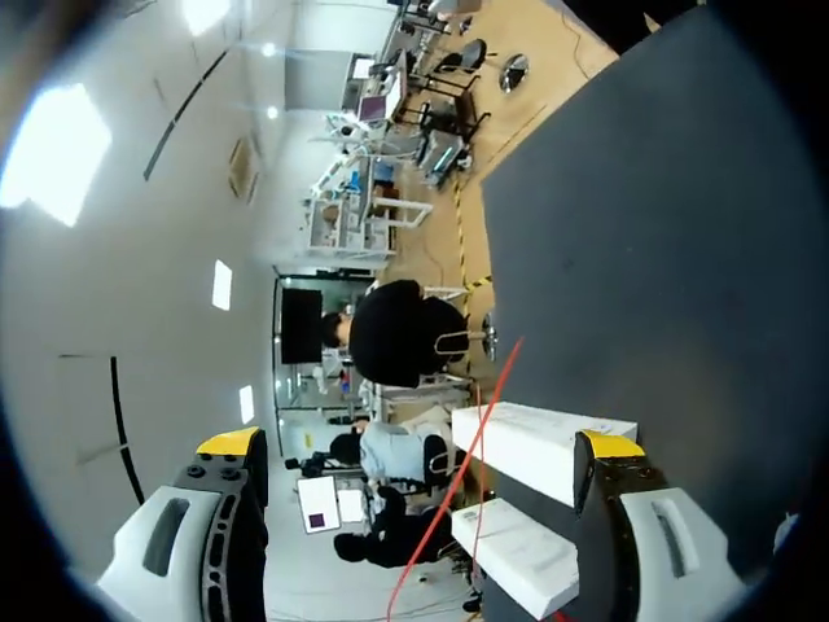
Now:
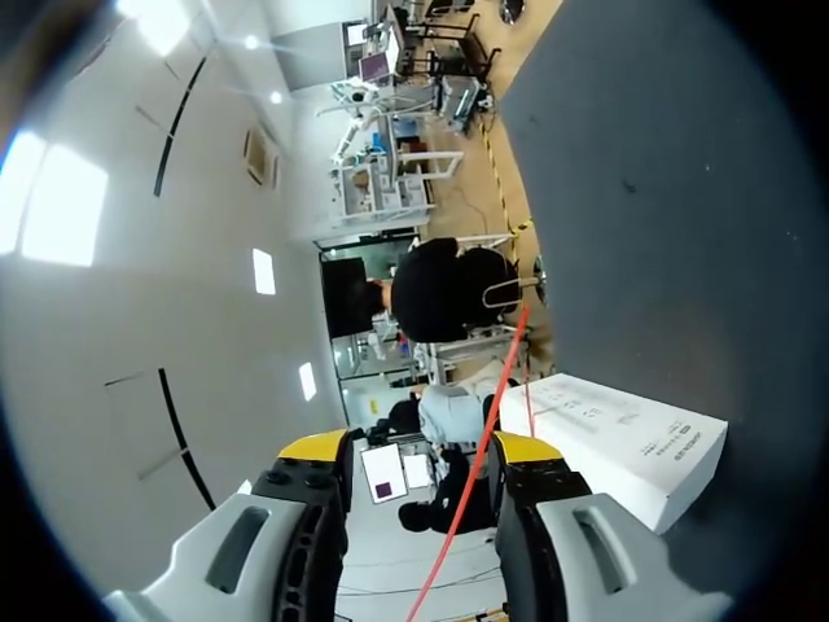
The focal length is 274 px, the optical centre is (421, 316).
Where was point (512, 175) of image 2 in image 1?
[477, 235]
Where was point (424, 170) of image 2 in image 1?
[391, 216]
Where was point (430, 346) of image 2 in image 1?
[376, 386]
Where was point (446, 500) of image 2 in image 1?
[382, 533]
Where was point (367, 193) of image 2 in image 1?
[333, 228]
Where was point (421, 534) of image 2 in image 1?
[356, 565]
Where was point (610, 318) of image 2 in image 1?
[545, 356]
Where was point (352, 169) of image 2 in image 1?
[326, 202]
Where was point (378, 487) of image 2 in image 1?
[312, 517]
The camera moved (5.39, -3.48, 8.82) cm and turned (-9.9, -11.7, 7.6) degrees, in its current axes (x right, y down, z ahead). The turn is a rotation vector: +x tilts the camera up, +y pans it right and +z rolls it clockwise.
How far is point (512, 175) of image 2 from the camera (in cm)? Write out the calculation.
In image 1: (477, 235)
Lens distortion: too large to triangulate
Estimated depth ≈ 170.3 cm
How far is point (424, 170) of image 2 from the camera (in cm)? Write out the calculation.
In image 1: (391, 216)
Lens distortion: too large to triangulate
Estimated depth ≈ 399.3 cm
